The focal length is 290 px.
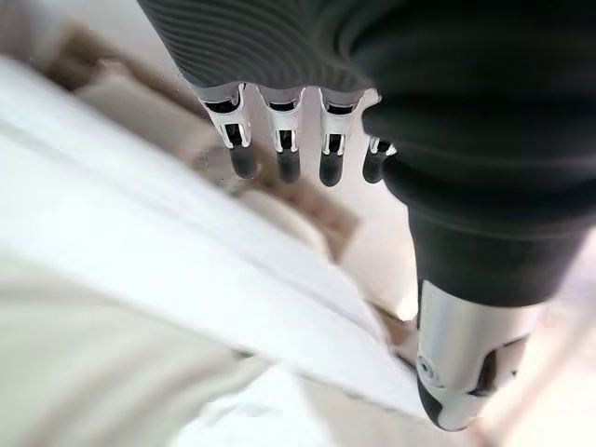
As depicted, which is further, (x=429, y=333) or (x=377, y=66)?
(x=429, y=333)

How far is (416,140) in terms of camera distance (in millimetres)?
55

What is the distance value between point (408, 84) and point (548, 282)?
0.049m

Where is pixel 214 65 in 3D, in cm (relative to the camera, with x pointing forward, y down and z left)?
(8.0, -4.8, 2.5)

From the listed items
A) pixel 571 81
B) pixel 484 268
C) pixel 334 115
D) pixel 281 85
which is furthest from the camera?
pixel 334 115

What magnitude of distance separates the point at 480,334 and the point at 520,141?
4.6cm

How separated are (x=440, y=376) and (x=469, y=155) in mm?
63

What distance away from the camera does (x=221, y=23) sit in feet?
0.217

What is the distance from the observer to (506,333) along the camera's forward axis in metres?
0.068

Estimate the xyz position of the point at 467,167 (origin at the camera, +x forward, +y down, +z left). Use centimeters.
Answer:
(5.2, -1.3, -2.9)

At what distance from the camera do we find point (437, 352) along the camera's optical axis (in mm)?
79

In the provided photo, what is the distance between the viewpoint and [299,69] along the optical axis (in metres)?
0.075

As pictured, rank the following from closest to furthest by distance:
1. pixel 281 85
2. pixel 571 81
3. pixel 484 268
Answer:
pixel 571 81
pixel 484 268
pixel 281 85

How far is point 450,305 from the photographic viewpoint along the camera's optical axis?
71 millimetres

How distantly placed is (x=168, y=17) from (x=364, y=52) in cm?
4.9

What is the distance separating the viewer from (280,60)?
0.072m

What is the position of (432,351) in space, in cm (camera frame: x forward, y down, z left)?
(8.1, 3.1, -3.5)

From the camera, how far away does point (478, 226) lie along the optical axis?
56 mm

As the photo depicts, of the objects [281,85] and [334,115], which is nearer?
[281,85]

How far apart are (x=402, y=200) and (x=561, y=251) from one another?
0.102 ft

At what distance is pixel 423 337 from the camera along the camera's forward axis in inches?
3.27

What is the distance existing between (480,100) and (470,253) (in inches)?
1.18
